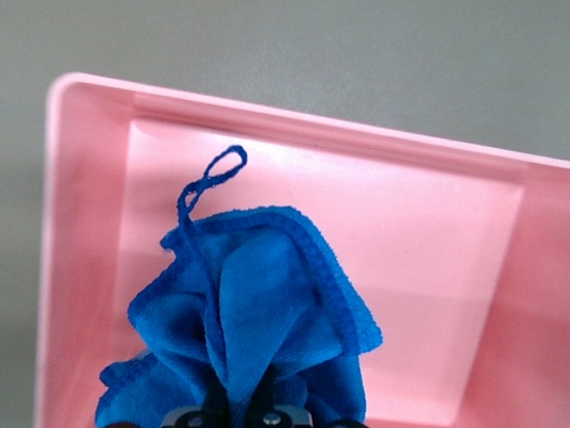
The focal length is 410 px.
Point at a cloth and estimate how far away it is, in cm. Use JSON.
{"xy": [254, 294], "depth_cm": 14.3}
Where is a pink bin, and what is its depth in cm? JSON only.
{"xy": [472, 247], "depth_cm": 31.4}
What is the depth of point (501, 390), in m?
0.30
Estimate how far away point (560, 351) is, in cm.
25.8
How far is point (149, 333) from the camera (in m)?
0.15
